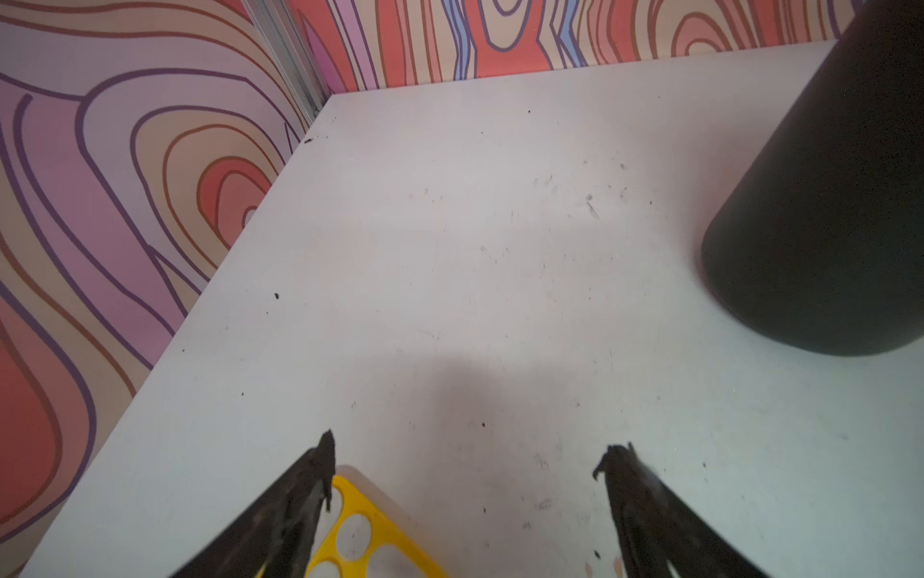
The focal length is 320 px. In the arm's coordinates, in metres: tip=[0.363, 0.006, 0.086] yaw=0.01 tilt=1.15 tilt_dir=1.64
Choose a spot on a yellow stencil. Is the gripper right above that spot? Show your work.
Yellow stencil: pixel (360, 530)
Where the gripper would land: (485, 501)
Error right in the picture ≈ -0.057 m
Error up in the picture ≈ -0.010 m
Picture right, in the arm's axes = (cos(yaw), sin(yaw)) = (cos(0.01), sin(0.01)) = (1.000, 0.010)
Picture up, in the arm's axes = (-sin(yaw), cos(yaw)) = (-0.010, 1.000)
Move = error right · picture right + error up · picture up = -0.057 · (1.000, 0.010) + (-0.010) · (-0.010, 1.000) = (-0.057, -0.011) m
New position = tip + move = (0.363, 0.006) + (-0.057, -0.011) = (0.306, -0.005) m
Distance to move = √((-0.057)² + (-0.011)²) = 0.058 m
Lined up (within 0.02 m)? 0.058 ≥ 0.02, so no
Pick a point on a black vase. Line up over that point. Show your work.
Black vase: pixel (820, 201)
Where the gripper would land: (485, 501)
Error right in the picture ≈ 0.138 m
Error up in the picture ≈ 0.079 m
Picture right, in the arm's axes = (cos(yaw), sin(yaw)) = (cos(0.01), sin(0.01)) = (1.000, 0.010)
Picture up, in the arm's axes = (-sin(yaw), cos(yaw)) = (-0.010, 1.000)
Move = error right · picture right + error up · picture up = 0.138 · (1.000, 0.010) + 0.079 · (-0.010, 1.000) = (0.137, 0.080) m
New position = tip + move = (0.363, 0.006) + (0.137, 0.080) = (0.500, 0.086) m
Distance to move = √(0.137² + 0.080²) = 0.159 m
Lined up before moving (within 0.02 m)? 0.159 ≥ 0.02, so no
